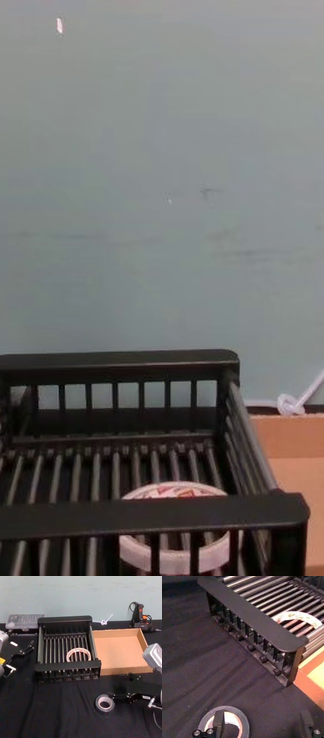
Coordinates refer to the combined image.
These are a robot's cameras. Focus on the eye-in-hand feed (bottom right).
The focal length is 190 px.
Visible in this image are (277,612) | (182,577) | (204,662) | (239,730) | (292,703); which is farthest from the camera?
(182,577)

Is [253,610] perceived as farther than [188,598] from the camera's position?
No

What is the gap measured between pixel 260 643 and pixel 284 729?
0.471ft

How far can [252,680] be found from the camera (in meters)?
0.28

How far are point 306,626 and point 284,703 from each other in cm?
16.6

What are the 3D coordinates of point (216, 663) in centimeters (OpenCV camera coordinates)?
(-4.3, 1.2, 30.7)

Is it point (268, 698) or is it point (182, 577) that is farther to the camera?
point (182, 577)

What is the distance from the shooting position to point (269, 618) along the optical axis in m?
0.24

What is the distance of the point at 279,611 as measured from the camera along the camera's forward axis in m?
0.38

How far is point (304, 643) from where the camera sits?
0.706ft

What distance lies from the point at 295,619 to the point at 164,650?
0.24 m

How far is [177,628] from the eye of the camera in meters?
0.37

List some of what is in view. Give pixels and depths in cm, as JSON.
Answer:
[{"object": "roll", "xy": [236, 720], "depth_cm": 22.6}]

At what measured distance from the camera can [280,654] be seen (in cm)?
29.0

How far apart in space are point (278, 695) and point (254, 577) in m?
0.24

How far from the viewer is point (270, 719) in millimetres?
240

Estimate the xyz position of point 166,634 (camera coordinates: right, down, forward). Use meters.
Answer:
(-0.145, -0.044, 0.363)

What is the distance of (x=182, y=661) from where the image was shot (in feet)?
1.03
